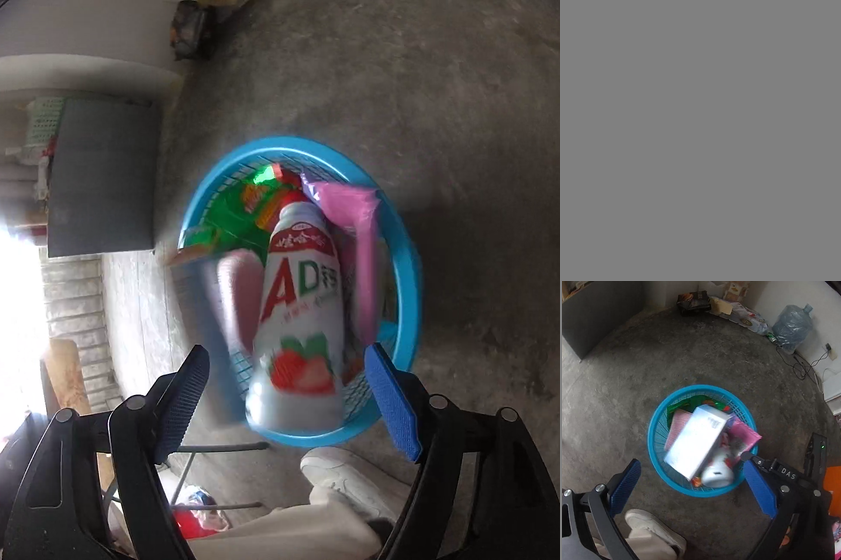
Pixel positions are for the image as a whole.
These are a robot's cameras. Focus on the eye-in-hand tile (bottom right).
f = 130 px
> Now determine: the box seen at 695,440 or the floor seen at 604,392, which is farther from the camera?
floor
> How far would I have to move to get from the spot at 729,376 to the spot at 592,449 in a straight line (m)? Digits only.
0.666
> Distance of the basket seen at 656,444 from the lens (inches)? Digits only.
10.8
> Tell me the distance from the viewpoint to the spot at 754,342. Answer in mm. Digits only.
705
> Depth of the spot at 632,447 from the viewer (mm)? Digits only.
423
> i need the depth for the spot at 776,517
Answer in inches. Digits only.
1.7
